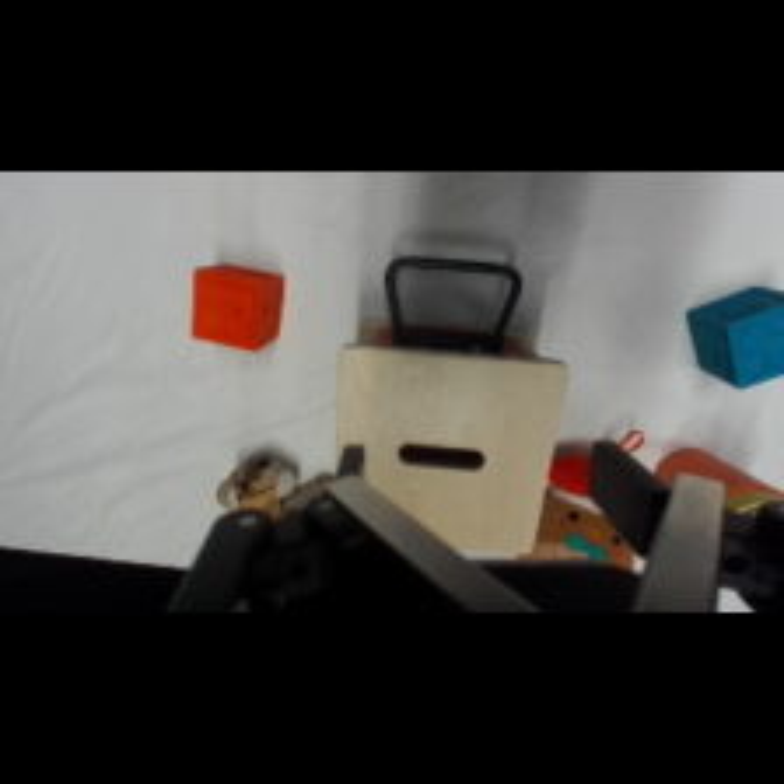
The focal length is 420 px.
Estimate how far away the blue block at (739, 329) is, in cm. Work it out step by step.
True size: about 7.3 cm
Opposite edges: (732, 296), (752, 381)
Size in the image = sqrt((752 - 732)^2 + (381 - 296)^2) = 87 px
Depth = focal length * true size / size in the image = 420 * 7.3 / 87 = 35.2 cm
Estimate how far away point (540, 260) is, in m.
0.363
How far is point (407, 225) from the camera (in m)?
0.360
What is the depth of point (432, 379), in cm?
29.0
